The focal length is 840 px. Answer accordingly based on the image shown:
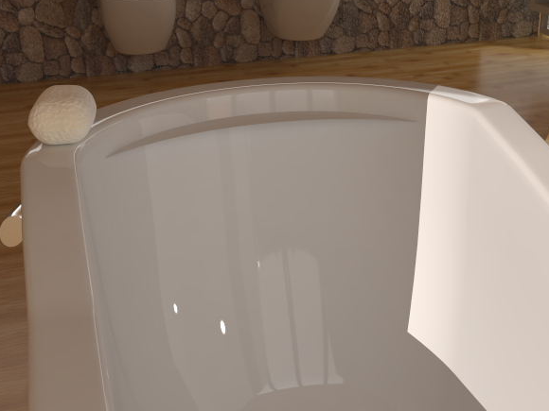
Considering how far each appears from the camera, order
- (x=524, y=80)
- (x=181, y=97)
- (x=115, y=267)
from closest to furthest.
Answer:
1. (x=115, y=267)
2. (x=181, y=97)
3. (x=524, y=80)

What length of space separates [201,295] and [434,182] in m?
0.52

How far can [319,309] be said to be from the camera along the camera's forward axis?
1787 millimetres

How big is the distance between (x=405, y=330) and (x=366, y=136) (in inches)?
16.1

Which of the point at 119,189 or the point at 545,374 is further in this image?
the point at 119,189

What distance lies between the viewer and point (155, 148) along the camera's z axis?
1619 millimetres

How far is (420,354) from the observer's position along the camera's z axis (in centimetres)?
169

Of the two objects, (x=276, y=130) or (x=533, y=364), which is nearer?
(x=533, y=364)

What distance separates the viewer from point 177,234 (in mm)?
1679

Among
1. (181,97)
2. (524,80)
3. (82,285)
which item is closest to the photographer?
(82,285)

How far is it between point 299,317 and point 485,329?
43 cm

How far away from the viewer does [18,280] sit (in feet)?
8.13

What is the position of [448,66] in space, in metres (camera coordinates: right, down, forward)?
(0.97, -0.78, 4.69)

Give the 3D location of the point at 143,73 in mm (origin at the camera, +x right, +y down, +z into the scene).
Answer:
(-729, -737, 4763)

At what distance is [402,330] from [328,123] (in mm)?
454

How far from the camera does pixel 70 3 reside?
454 centimetres

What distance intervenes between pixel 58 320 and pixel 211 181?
692 mm

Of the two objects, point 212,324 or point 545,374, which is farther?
point 212,324

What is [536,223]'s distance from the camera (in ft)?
4.42

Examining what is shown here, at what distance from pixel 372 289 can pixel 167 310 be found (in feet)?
1.41

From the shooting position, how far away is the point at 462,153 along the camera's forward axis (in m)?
1.56

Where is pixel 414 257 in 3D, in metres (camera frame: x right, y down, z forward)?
(0.29, 0.11, 1.70)

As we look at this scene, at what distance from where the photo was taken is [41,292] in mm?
1110
